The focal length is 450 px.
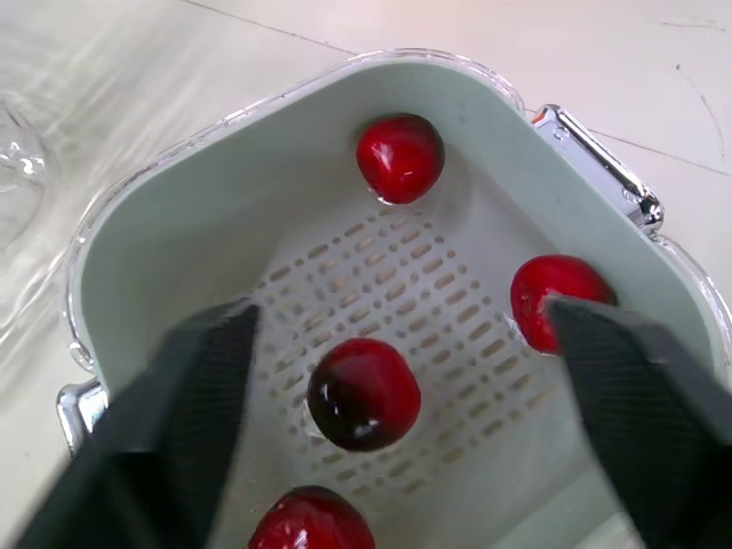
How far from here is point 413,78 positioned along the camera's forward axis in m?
0.14

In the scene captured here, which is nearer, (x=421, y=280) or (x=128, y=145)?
(x=421, y=280)

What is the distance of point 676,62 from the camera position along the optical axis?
0.23 meters

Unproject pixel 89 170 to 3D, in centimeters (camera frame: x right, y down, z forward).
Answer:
(-14.5, -5.5, 23.1)

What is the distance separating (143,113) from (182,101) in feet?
0.07

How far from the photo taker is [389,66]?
144mm

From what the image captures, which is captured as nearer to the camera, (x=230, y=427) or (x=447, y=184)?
(x=230, y=427)

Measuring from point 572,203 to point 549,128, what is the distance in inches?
0.96

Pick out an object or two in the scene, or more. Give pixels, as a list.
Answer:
- colander [229, 205]

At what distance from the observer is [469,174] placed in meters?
0.17

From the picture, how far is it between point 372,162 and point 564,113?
6.5cm

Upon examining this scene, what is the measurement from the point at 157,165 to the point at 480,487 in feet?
0.50

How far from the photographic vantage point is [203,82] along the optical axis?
247mm

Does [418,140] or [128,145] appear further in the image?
[128,145]

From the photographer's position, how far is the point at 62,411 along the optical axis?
0.373 feet

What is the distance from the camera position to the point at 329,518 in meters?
0.12

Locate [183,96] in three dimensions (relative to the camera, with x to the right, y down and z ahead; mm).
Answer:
(-102, -99, 244)

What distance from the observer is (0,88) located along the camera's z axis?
0.25 m
